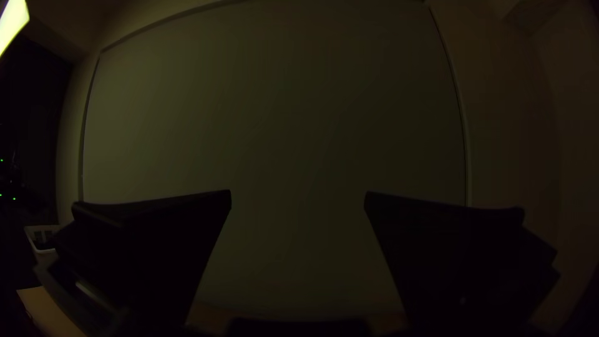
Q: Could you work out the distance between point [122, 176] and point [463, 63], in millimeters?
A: 1415 mm
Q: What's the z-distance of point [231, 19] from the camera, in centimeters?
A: 71.2 cm
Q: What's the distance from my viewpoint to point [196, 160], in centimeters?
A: 64.1 cm
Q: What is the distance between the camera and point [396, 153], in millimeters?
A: 599 mm
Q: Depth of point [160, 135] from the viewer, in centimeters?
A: 66.4 cm
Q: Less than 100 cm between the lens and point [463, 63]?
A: yes
